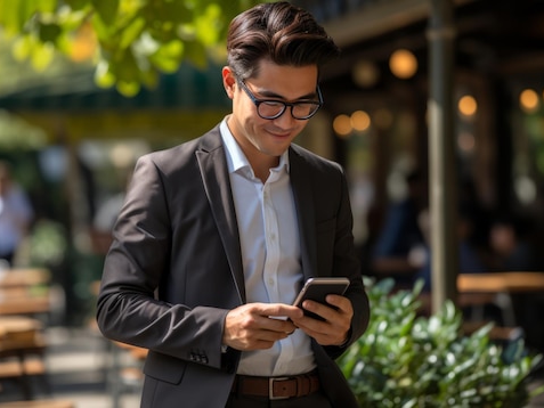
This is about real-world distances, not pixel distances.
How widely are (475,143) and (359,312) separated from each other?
1291cm

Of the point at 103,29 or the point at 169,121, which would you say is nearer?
the point at 103,29

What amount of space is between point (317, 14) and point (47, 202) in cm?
2464

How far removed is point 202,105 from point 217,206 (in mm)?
11720

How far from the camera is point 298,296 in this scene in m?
2.96

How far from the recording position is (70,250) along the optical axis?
686 inches

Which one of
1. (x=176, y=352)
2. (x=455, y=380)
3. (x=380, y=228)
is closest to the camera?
(x=176, y=352)

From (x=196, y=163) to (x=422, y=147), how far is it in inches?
578

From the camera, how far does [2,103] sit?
52.8ft

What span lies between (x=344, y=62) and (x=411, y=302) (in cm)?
1032

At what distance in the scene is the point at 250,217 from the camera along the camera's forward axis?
3227mm

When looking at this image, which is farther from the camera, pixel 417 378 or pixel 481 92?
pixel 481 92

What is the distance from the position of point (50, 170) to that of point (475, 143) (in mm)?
25561

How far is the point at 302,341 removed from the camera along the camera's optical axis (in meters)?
3.25

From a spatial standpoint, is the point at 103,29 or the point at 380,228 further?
the point at 380,228

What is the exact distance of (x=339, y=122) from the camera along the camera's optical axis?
2141 cm

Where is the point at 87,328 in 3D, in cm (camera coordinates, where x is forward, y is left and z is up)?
(1661, 239, -162)

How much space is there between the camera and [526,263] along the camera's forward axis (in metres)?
12.6

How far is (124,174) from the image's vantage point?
60.5ft

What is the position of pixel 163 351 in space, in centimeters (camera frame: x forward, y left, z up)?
(310, 26, -36)

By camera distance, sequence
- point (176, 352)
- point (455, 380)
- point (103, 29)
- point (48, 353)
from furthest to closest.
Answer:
point (48, 353), point (103, 29), point (455, 380), point (176, 352)

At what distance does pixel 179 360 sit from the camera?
3.18 metres

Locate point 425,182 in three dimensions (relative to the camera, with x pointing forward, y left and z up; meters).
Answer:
(16.55, -1.99, 0.27)
